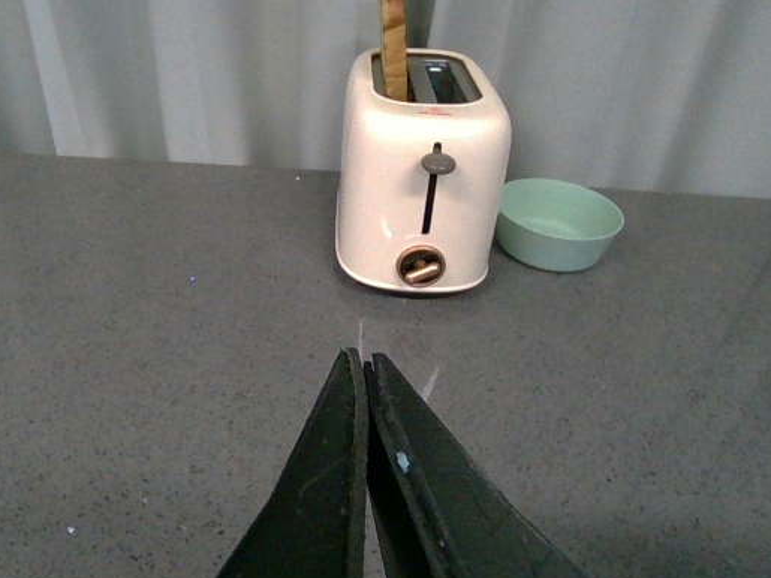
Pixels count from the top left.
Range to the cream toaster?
Looks like 0.427m.
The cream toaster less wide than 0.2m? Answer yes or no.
yes
